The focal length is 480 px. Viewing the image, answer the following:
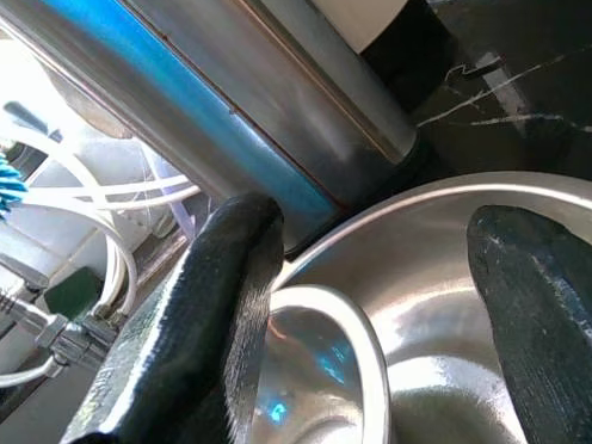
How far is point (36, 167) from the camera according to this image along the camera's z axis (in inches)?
18.58

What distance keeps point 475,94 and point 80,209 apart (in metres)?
0.306

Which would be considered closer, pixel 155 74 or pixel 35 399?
pixel 155 74

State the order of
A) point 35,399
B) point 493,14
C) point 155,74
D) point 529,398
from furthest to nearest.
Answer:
point 35,399, point 493,14, point 155,74, point 529,398

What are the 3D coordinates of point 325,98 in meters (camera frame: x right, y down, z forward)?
(0.013, -0.054, 0.205)

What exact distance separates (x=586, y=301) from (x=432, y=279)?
0.355ft

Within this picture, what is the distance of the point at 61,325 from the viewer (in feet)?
1.112

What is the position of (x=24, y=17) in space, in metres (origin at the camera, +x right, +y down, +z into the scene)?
(-0.104, -0.078, 0.184)

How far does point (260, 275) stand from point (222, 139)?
0.144 metres

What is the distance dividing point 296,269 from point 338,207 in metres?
0.046

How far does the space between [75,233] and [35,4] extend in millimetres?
316

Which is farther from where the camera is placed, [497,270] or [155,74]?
[155,74]

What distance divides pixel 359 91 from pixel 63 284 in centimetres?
38.9

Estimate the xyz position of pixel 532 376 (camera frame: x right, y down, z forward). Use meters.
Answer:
(0.034, 0.022, 0.067)

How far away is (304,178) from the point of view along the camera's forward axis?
22.3 cm

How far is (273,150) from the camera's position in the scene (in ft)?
0.708

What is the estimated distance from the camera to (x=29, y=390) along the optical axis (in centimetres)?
46.3

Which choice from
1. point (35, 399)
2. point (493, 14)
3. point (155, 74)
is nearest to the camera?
point (155, 74)

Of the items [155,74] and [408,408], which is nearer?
[408,408]

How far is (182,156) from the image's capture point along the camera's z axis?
21.8cm

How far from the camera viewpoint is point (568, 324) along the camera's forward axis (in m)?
0.061

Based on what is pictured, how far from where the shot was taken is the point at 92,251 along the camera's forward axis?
1.552 ft

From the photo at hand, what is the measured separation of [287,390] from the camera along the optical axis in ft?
0.570
